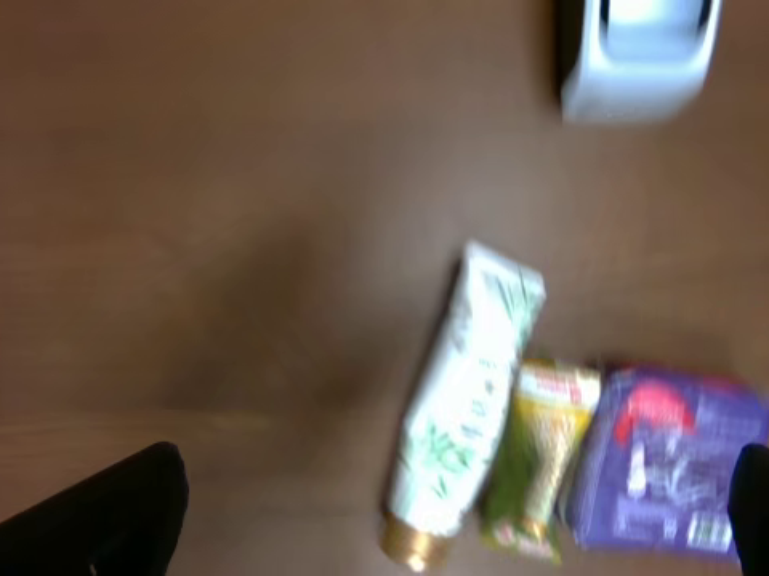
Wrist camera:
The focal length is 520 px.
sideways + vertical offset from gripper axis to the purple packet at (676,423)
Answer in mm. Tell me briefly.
Shift 155 mm to the right and 164 mm down.
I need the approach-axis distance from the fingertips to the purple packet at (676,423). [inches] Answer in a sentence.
Counting only the direction the gripper points, the purple packet at (676,423) is ahead of the jaw tips by 8.1 in.
